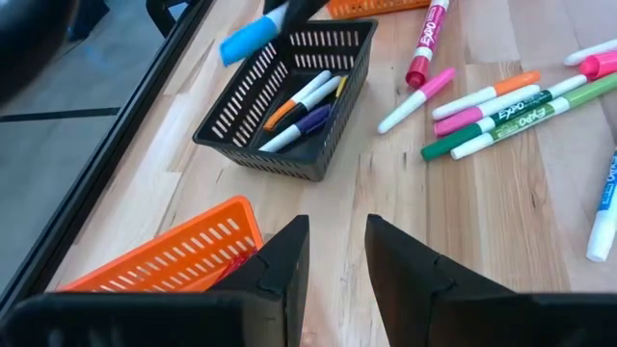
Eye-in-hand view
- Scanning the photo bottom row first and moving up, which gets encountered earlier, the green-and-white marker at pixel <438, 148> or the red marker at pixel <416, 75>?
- the green-and-white marker
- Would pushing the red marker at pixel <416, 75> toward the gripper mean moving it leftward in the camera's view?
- yes
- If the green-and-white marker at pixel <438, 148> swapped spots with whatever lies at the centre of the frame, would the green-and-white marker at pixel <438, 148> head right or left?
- left
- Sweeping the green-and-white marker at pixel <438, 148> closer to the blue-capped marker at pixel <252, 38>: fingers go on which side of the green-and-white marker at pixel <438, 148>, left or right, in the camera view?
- right
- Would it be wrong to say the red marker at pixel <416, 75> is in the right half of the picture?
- no
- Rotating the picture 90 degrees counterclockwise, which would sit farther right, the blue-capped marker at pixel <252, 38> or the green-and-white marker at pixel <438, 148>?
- the green-and-white marker
